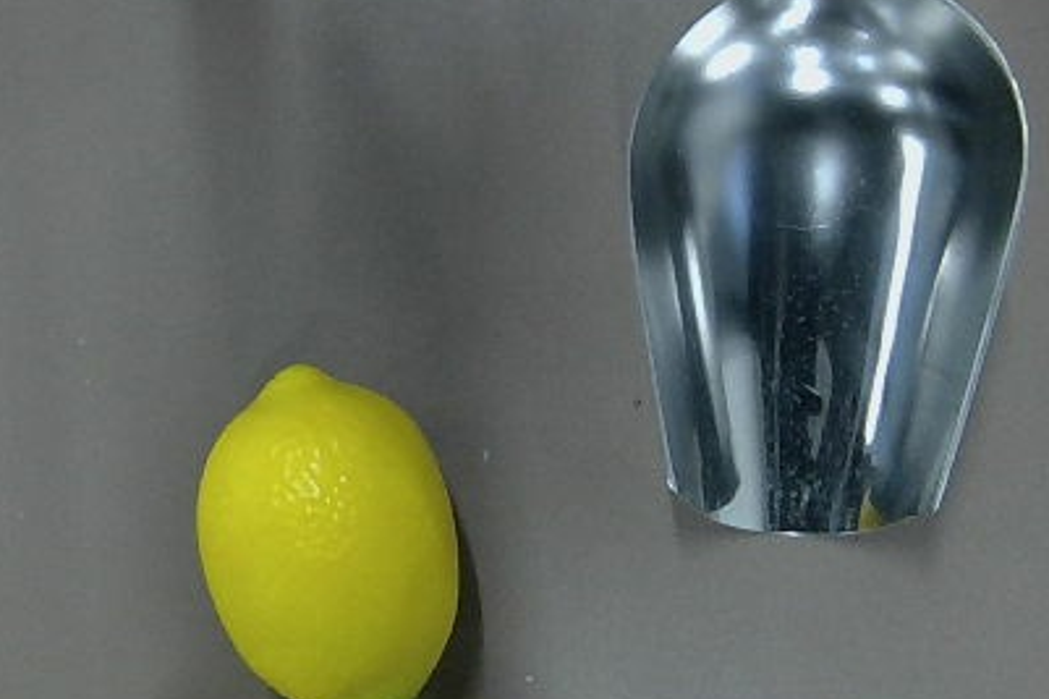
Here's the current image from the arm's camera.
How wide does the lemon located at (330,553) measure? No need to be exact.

Looks like 70mm.

